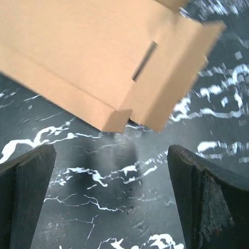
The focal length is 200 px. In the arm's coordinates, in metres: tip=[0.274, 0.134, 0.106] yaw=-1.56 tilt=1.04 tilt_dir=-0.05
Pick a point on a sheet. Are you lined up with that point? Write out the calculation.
Sheet: pixel (110, 62)
Going straight down, the gripper lands at: (103, 153)
Gap right in the picture ~ 0.006 m
Gap up in the picture ~ 0.105 m
Picture right, in the arm's axes = (cos(yaw), sin(yaw)) = (cos(-1.56), sin(-1.56)) = (0.011, -1.000)
Picture up, in the arm's axes = (-sin(yaw), cos(yaw)) = (1.000, 0.011)
Move = gap right * picture right + gap up * picture up = 0.006 * (0.011, -1.000) + 0.105 * (1.000, 0.011) = (0.105, -0.005) m
Target = tip + move = (0.274, 0.134) + (0.105, -0.005) = (0.379, 0.129) m
Distance to move = sqrt(0.105**2 + (-0.005)**2) = 0.105 m
Lined up (within 0.02 m)? 0.105 >= 0.02, so no
